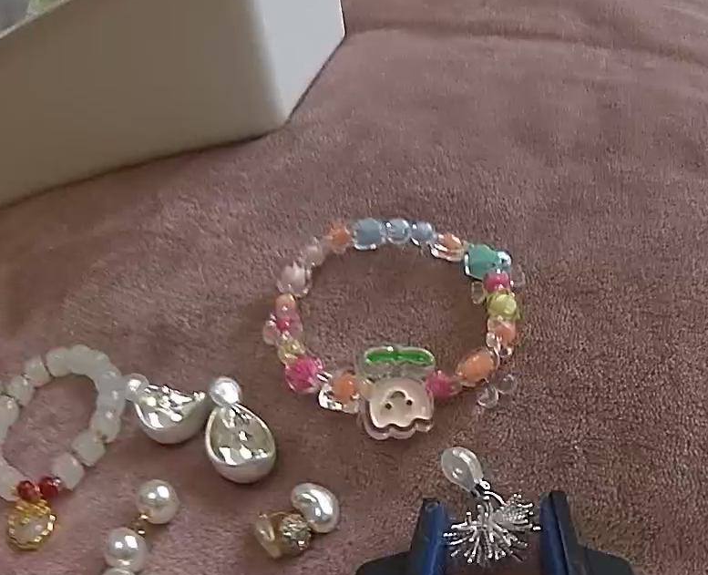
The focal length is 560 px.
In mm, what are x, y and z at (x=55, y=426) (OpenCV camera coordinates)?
(-104, 41, 167)

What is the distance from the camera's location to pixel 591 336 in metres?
0.141

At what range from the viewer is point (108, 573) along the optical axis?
0.381 feet

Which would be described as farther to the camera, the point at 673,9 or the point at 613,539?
the point at 673,9

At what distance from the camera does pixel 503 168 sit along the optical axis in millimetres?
202

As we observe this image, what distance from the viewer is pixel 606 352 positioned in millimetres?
136

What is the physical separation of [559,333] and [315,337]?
7.0cm

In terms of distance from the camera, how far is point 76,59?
234 mm

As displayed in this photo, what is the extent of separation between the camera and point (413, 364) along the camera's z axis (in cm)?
14.3

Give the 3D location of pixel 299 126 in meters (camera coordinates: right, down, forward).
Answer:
(-0.028, -0.075, 0.256)

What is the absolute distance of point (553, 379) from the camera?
0.135 meters

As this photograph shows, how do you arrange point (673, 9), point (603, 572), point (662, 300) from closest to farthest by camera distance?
point (603, 572), point (662, 300), point (673, 9)

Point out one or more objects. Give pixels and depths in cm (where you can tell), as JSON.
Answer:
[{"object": "spiky silver earring", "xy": [492, 534], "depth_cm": 10.9}, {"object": "colourful bead bracelet", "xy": [396, 329]}]

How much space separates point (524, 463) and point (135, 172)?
0.237 m

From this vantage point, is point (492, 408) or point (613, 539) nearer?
point (613, 539)

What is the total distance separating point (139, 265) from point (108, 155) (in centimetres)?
10.3

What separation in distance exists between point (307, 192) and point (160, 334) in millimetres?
76

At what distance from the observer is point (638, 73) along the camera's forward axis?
24.5 centimetres
